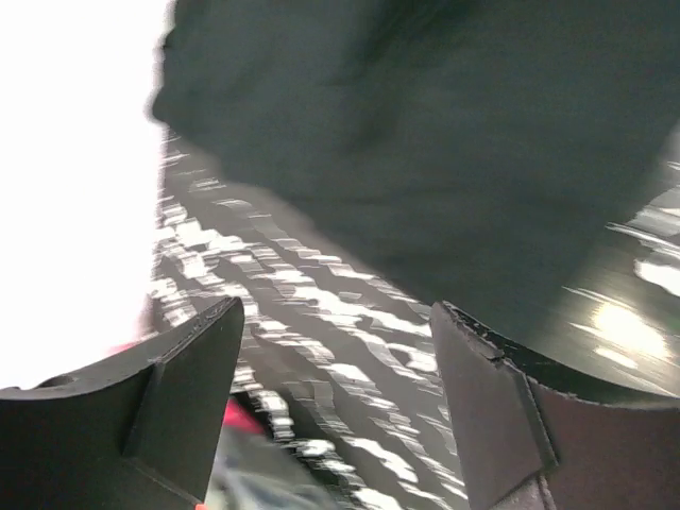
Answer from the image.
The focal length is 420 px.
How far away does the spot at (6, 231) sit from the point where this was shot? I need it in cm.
41.2

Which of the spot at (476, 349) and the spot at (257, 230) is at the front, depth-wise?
spot at (476, 349)

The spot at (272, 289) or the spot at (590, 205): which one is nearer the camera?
spot at (590, 205)

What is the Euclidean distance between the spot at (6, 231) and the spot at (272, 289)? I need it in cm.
27.3

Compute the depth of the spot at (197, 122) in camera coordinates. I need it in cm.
44.8

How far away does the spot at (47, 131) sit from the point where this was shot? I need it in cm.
40.2

